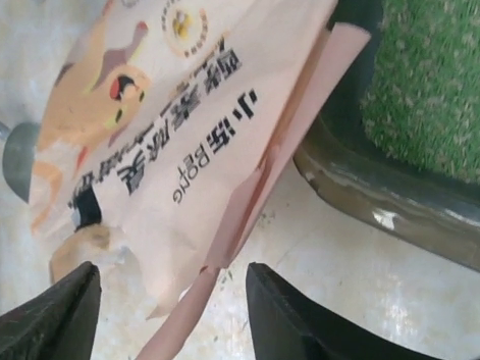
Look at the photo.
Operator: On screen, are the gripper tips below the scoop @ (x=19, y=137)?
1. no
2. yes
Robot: 2
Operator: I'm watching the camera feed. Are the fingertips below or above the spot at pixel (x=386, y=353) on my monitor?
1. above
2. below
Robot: 1
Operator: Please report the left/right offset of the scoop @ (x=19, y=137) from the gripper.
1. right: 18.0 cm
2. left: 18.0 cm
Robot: 2
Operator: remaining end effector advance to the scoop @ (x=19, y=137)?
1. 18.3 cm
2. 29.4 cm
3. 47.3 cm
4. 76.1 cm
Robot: 2
